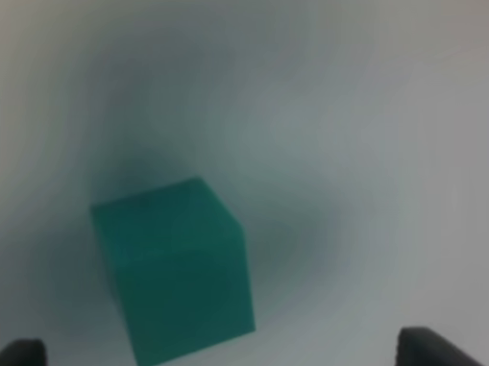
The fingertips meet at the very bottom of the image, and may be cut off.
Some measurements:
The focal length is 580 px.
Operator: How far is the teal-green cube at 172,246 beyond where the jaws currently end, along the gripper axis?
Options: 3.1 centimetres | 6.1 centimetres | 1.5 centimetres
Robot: 6.1 centimetres
